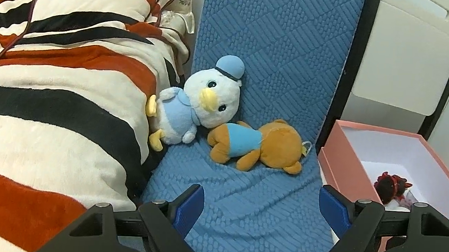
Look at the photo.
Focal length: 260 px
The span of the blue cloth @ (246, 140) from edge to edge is 3 inches.
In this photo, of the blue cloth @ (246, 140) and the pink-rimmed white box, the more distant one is the pink-rimmed white box.
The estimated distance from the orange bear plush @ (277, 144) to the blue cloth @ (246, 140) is 3 inches.
